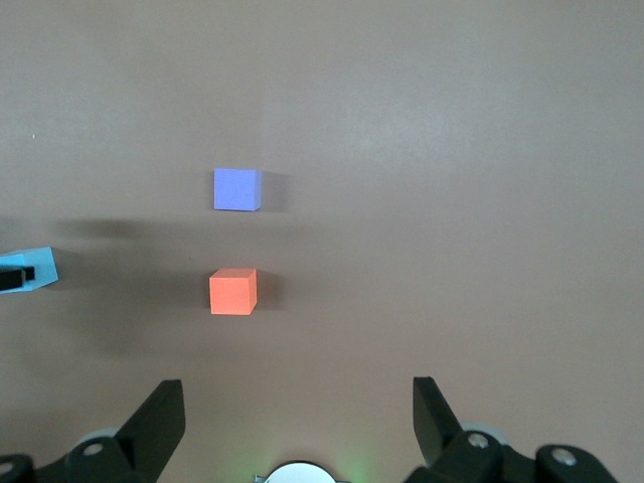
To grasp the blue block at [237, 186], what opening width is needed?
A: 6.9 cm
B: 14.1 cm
A
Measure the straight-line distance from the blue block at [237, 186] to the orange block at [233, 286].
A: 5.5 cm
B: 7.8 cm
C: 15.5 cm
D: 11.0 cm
C
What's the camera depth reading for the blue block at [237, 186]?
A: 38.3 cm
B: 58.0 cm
B
